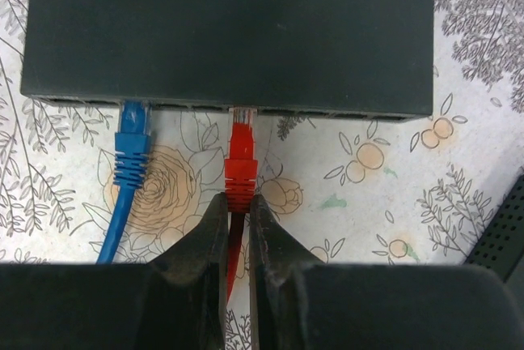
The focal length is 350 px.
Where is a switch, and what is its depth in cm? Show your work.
Pixel: (226, 34)
Opposite edges: (25, 40), (433, 40)
Size in the image = 433 - 25 = 408 px
Physical size ≈ 15.5 cm
Depth = focal length * physical size / size in the image = 350 * 15.5 / 408 = 13.3 cm
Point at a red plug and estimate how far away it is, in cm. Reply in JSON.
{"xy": [242, 160], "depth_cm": 13.5}
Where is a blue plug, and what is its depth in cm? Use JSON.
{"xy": [133, 142], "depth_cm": 14.0}
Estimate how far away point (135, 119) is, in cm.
14.2
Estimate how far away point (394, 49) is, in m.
0.135
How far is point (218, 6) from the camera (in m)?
0.133
